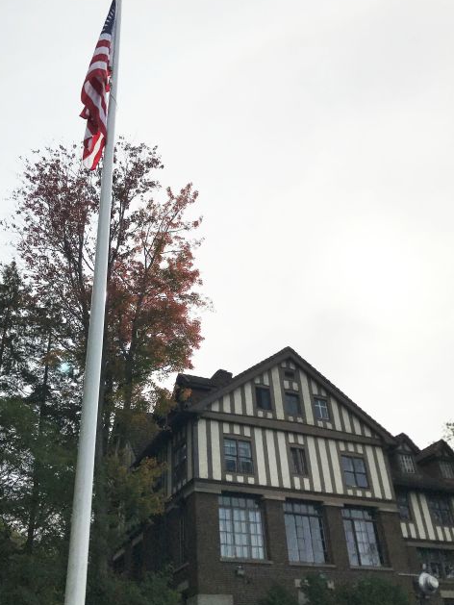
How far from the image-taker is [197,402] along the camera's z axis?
25403 mm

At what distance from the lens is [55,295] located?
21.5 meters

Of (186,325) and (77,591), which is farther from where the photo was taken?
(186,325)

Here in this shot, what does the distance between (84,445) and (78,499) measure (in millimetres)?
740

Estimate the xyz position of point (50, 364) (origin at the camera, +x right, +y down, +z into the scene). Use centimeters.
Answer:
(-624, 218, 2132)

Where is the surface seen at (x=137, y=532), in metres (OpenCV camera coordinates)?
(-4.44, 11.36, 29.50)

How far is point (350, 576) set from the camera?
24687 millimetres

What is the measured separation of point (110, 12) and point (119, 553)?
27302 millimetres

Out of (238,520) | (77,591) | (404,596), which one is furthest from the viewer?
(238,520)

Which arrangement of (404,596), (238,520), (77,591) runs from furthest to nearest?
(238,520)
(404,596)
(77,591)

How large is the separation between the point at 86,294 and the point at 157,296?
2.59 meters

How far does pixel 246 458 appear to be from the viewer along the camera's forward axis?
25595 millimetres

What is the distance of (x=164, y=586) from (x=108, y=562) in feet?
8.29

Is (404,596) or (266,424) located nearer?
(404,596)

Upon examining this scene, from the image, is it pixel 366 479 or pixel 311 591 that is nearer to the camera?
pixel 311 591

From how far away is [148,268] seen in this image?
22025 mm

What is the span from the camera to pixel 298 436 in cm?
2726

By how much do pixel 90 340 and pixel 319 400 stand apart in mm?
21242

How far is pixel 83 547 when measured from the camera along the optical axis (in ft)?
24.7

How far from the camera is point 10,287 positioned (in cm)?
2878

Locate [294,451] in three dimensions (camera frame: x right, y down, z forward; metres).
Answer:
(3.04, 6.70, 26.98)

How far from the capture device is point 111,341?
21.3m

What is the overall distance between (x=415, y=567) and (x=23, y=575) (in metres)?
21.2
